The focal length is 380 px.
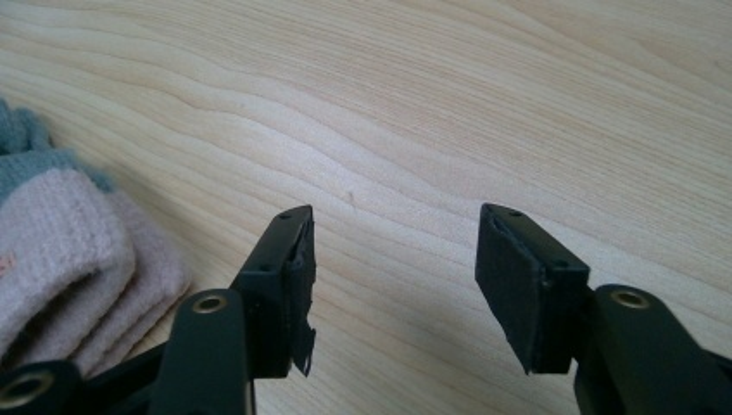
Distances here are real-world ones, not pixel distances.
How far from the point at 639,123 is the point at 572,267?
0.129 meters

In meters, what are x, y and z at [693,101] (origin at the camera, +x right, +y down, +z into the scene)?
(0.141, -0.045, 0.160)

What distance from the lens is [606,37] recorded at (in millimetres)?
179

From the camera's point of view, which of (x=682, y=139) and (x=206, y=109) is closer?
(x=682, y=139)

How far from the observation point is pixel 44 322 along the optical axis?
116mm

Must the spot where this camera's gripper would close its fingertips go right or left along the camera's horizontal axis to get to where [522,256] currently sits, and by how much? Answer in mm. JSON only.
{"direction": "right", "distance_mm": 23}

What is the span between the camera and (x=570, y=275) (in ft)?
0.220

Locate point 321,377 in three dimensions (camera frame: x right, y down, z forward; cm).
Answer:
(-1.5, 5.8, 12.7)

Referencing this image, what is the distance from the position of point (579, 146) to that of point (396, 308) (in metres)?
0.102

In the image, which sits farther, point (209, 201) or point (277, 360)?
point (209, 201)

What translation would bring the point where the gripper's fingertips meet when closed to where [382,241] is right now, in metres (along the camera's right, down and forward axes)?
(-0.002, 0.007, 0.034)

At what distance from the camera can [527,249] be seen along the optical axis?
75 millimetres

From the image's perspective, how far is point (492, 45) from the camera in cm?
18.4

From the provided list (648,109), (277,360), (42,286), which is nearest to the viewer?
(277,360)

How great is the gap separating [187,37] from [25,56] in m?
0.097

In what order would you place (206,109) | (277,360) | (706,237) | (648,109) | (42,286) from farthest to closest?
(206,109), (648,109), (706,237), (42,286), (277,360)

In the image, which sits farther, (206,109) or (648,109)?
(206,109)

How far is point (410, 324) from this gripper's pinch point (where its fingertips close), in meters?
0.041

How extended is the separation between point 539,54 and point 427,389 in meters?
0.158

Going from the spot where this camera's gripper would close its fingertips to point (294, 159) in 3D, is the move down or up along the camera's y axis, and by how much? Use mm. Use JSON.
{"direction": "up", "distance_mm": 27}

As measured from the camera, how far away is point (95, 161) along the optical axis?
177mm

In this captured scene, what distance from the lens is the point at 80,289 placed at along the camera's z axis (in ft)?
0.394

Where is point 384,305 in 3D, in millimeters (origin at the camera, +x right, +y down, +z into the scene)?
(7, 35, 136)

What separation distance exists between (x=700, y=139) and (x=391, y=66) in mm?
135

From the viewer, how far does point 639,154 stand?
0.498 ft

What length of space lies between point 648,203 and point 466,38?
0.110m

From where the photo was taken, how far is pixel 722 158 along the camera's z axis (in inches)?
5.81
